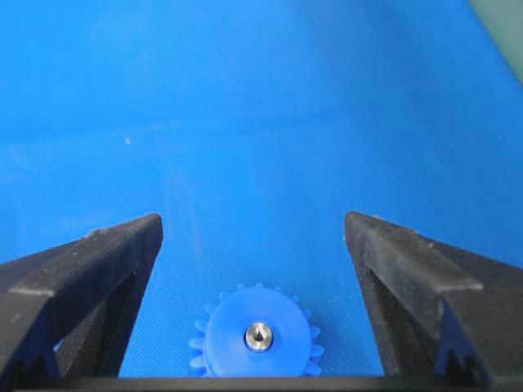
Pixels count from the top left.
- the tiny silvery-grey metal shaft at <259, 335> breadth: 1.4 cm
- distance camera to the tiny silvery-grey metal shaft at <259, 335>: 23.8 cm
